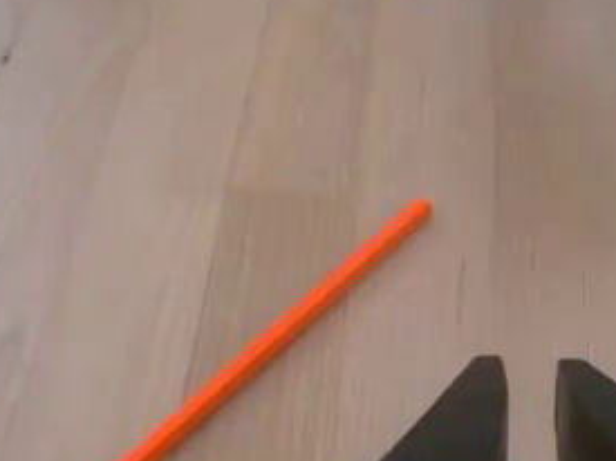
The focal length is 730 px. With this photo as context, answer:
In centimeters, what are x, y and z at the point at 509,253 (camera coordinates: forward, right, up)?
(23.9, 6.8, -0.8)

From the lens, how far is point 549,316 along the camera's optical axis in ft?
0.732

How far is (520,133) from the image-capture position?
26.7 centimetres

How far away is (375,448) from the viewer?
0.686ft

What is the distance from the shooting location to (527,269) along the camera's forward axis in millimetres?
234

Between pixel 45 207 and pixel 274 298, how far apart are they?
0.091 m

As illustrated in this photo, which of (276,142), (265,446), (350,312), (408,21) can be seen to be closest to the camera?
(265,446)

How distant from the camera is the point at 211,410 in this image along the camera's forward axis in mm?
223

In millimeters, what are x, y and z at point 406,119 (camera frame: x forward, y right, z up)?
(278, 38, 42)

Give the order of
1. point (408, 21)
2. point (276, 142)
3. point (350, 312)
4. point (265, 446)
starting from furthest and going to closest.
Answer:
1. point (408, 21)
2. point (276, 142)
3. point (350, 312)
4. point (265, 446)

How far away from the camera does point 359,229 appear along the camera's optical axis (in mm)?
253

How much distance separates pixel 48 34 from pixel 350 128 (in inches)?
5.32

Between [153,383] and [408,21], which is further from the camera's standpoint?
[408,21]

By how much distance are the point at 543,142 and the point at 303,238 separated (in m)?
0.095

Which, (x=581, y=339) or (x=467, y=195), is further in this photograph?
(x=467, y=195)

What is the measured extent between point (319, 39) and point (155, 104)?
2.72 inches

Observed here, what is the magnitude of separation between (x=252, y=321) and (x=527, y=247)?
0.307 feet

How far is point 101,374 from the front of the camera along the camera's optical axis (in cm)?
23.7

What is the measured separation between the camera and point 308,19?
31.6 cm

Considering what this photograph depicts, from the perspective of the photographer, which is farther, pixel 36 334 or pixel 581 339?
pixel 36 334

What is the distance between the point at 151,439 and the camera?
218mm

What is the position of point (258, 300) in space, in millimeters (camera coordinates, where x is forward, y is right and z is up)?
(243, -14, -23)
